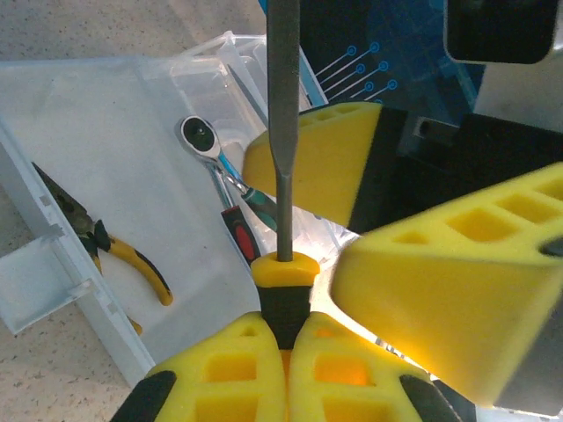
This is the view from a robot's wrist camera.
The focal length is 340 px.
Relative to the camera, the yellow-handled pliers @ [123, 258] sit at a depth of 29.7 centimetres.
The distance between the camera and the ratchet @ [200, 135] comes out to 27.5 centimetres.
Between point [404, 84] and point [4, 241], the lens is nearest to point [4, 241].
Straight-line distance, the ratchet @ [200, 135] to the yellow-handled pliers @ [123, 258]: 12.7 centimetres.
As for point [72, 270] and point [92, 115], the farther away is point [92, 115].
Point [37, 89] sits 25.3 centimetres from the camera.
